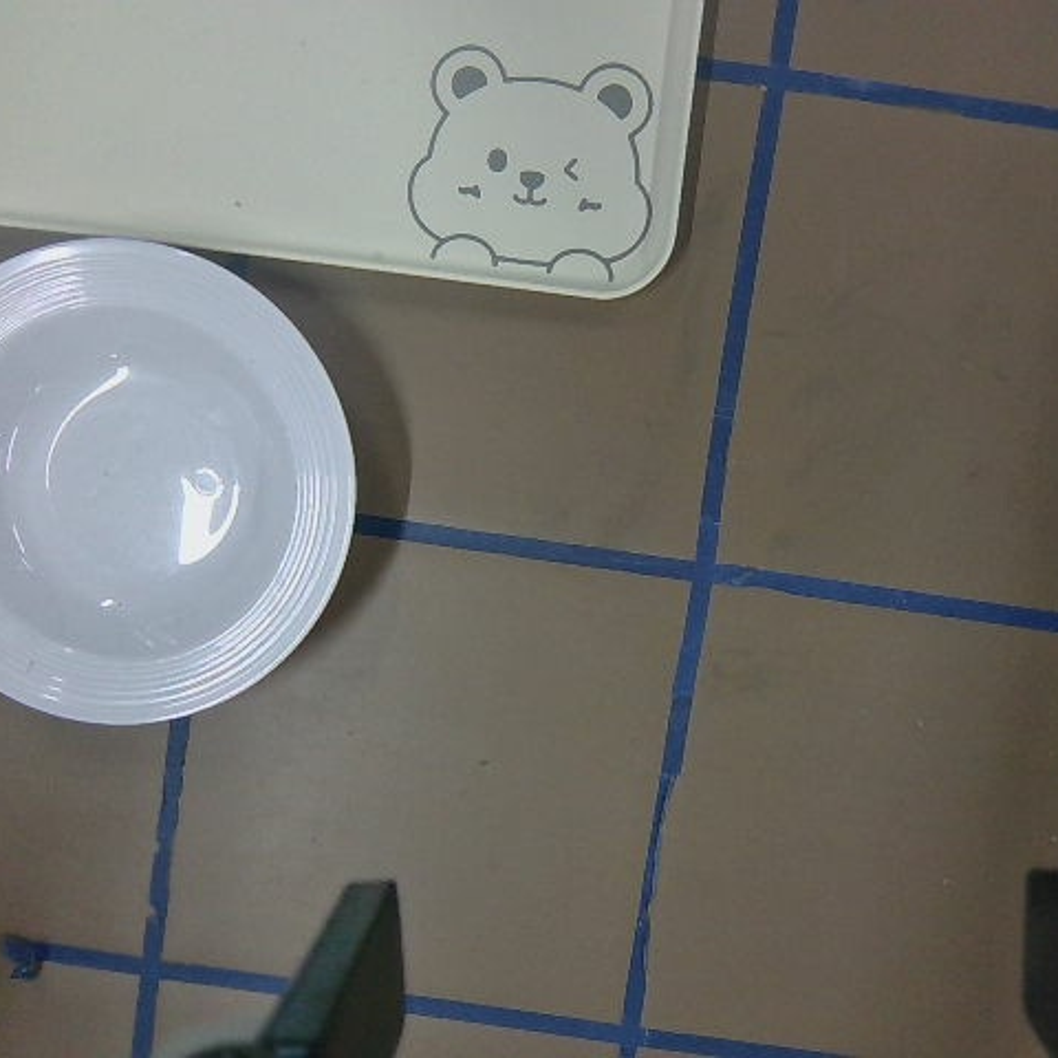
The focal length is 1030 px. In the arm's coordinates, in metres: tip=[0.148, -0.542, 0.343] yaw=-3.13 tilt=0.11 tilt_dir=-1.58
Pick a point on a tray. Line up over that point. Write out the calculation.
Tray: pixel (477, 142)
Going straight down, the gripper lands at: (656, 643)
Offset right in the image ≈ -0.081 m
Offset up in the image ≈ 0.242 m
Image right, in the arm's axes = (cos(yaw), sin(yaw)) = (cos(-3.13), sin(-3.13)) = (-1.000, -0.012)
Image up, in the arm's axes = (-sin(yaw), cos(yaw)) = (0.012, -1.000)
Move = offset right * image right + offset up * image up = -0.081 * (-1.000, -0.012) + 0.242 * (0.012, -1.000) = (0.084, -0.241) m
Target = tip + move = (0.148, -0.542) + (0.084, -0.241) = (0.232, -0.783) m
Length of the move = sqrt(0.084^2 + (-0.241)^2) = 0.255 m
Lined up before moving (within 0.02 m)? 0.255 >= 0.02, so no
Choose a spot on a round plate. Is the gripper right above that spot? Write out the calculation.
Round plate: pixel (137, 474)
Going straight down, the gripper lands at: (656, 643)
Offset right in the image ≈ -0.250 m
Offset up in the image ≈ 0.087 m
Image right, in the arm's axes = (cos(yaw), sin(yaw)) = (cos(-3.13), sin(-3.13)) = (-1.000, -0.012)
Image up, in the arm's axes = (-sin(yaw), cos(yaw)) = (0.012, -1.000)
Move = offset right * image right + offset up * image up = -0.250 * (-1.000, -0.012) + 0.087 * (0.012, -1.000) = (0.251, -0.084) m
Target = tip + move = (0.148, -0.542) + (0.251, -0.084) = (0.399, -0.626) m
Length of the move = sqrt(0.251^2 + (-0.084)^2) = 0.265 m
Lined up (within 0.02 m)? 0.265 >= 0.02, so no
